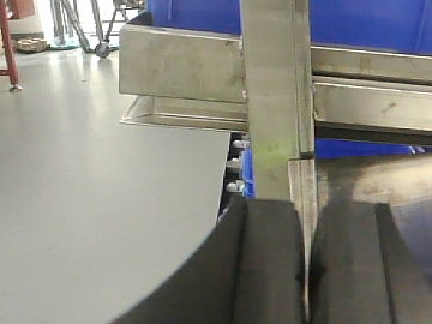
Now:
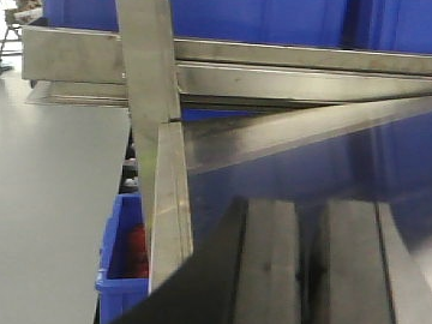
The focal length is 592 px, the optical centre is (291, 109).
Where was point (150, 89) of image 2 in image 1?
[277, 114]
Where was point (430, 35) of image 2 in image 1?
out of view
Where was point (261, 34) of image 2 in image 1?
[417, 39]
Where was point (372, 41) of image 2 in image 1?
out of view
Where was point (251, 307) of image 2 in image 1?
on the gripper
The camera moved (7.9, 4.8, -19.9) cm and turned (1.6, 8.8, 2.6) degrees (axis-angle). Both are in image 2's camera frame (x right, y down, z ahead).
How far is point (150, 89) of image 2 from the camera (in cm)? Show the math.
In image 1: (277, 114)
Lens distortion: small
Corrected for the turn = (277, 114) rotated by (-1.6, -8.8, -2.6) degrees = (186, 134)
Shift in y = 134 - 89 = 45 px
Pixels from centre = 134 - 109 = 25 px
Depth = (focal length * move down - pixels from centre * move ahead) / shift = (592 * 4.8 - 25 * (-19.9)) / 45 = (2841.6 - (-497.5)) / 45 = 3339.1 / 45 = 74.2 cm
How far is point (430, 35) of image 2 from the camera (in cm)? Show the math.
In image 1: out of view, so can't triangulate
Depth ~ 90.1 cm
